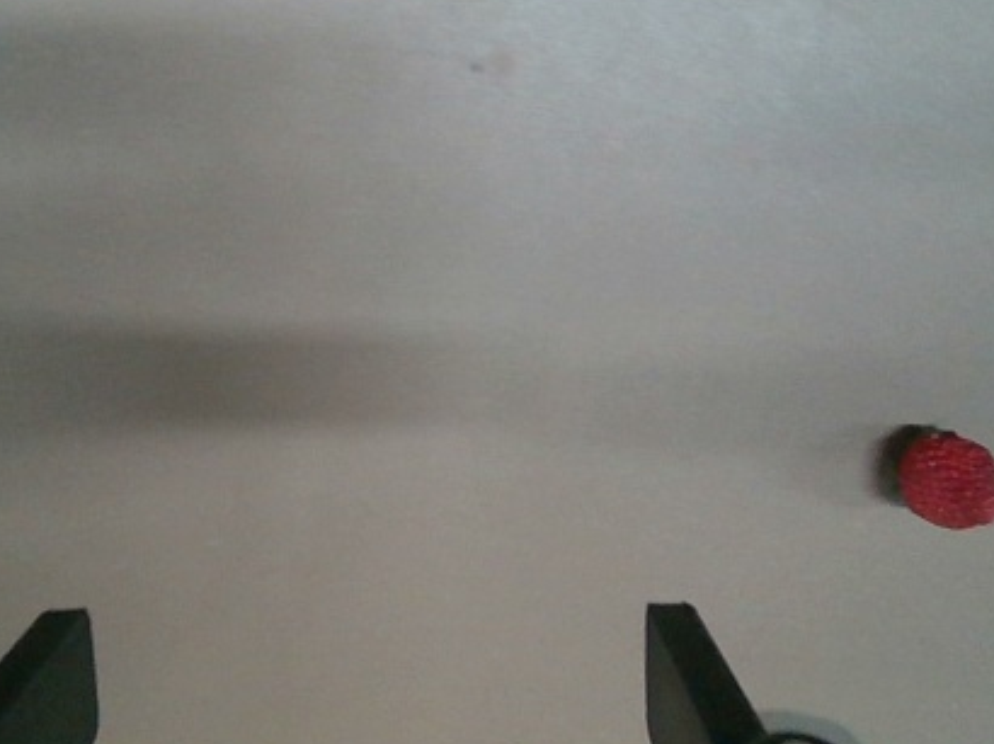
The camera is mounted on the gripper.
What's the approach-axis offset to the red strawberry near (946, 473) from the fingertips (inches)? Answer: 5.3 in or so.
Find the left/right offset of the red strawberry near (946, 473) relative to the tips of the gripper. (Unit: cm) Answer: Close to 17.8 cm to the right.
